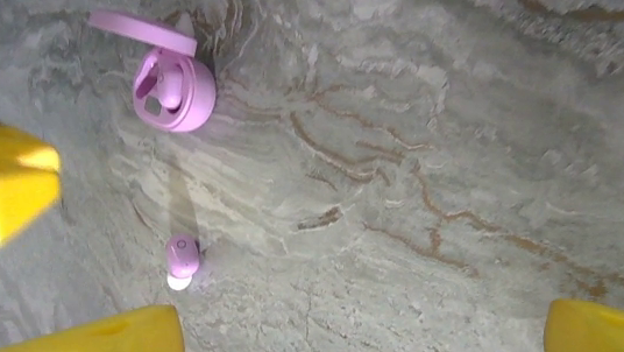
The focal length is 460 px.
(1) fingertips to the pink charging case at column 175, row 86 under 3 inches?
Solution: no
